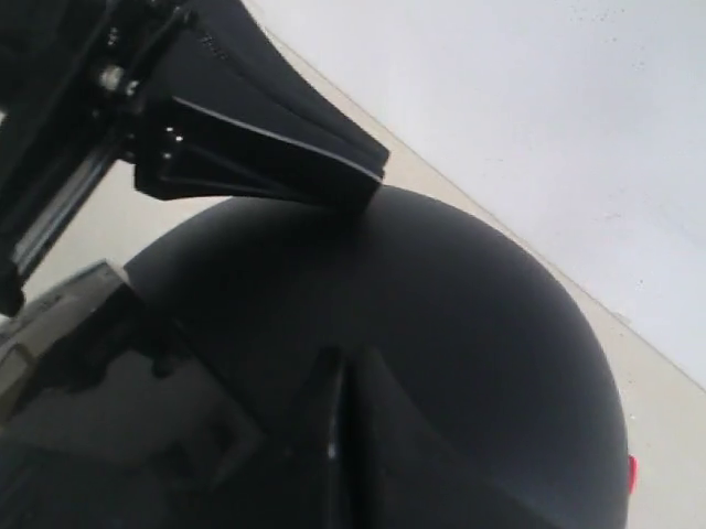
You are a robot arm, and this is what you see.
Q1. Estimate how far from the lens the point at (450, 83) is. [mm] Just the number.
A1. 650

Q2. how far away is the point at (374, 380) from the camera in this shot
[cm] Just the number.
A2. 9.8

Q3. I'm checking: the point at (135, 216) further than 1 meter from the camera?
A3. no

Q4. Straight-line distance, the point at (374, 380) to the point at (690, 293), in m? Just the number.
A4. 0.556

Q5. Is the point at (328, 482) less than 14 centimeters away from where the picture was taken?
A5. yes

